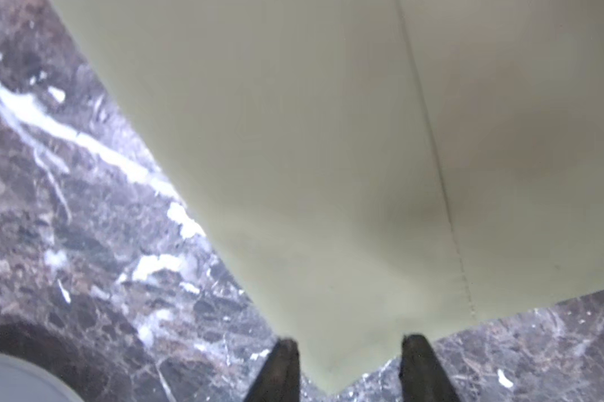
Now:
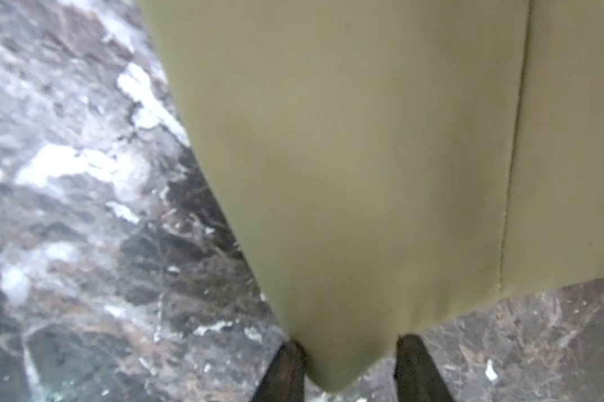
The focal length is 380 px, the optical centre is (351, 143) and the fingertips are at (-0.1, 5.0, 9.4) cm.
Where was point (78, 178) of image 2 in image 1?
[161, 272]
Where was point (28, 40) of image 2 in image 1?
[121, 204]
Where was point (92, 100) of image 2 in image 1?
[158, 227]
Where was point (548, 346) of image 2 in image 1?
[561, 355]
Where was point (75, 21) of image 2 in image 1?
[139, 189]
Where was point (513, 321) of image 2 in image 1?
[511, 335]
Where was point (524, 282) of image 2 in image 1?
[499, 307]
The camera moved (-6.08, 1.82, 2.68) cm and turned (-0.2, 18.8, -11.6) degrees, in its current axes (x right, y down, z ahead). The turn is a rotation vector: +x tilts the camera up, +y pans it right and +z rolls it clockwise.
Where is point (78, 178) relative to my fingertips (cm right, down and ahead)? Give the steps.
Same point in image 1: (161, 272)
Lens distortion: small
With the camera's turn undone = (161, 272) rotated by (0.2, -18.8, 11.6) degrees = (-65, 240)
Disparity in x = -65 − 78 = -143 px
Pixels from centre = -65 − 351 = -416 px
Depth = (focal length × move right − pixels from centre × move ahead) ÷ disparity = (380 × (-6.08) − (-416) × 2.68) ÷ (-143) = (-2310.4 − (-1114.88)) ÷ (-143) = -1195.52 ÷ (-143) = 8.4 cm
Right of the camera = (x − centre x) × depth ÷ focal length = (78 − 351) × 8.4 ÷ 380 = -6.0 cm
Down from the camera = (y − centre y) × depth ÷ focal length = (178 − 143) × 8.4 ÷ 380 = 0.8 cm
Offset = (right, down, depth) − fingertips = (-6.0, 0.8, 8.4) − (-0.1, 5.0, 9.4) = (-5.9, -4.2, -1.0) cm
Would the fingertips close on that exact spot? no
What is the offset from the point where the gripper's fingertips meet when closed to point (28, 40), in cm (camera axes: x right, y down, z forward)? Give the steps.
Same point in image 1: (121, 204)
Lens distortion: small
With the camera's turn undone = (121, 204) rotated by (0.2, -18.8, 11.6) degrees = (-112, 144)
Disparity in x = -112 − 28 = -140 px
Pixels from centre = -112 − 351 = -463 px
Depth = (focal length × move right − pixels from centre × move ahead) ÷ disparity = (380 × (-6.08) − (-463) × 2.68) ÷ (-140) = (-2310.4 − (-1240.84)) ÷ (-140) = -1069.56 ÷ (-140) = 7.6 cm
Right of the camera ≈ -6.5 cm
Down from the camera ≈ -1.9 cm
Offset = (right, down, depth) − fingertips = (-6.5, -1.9, 7.6) − (-0.1, 5.0, 9.4) = (-6.4, -6.9, -1.8) cm
Would the fingertips close on that exact spot? no
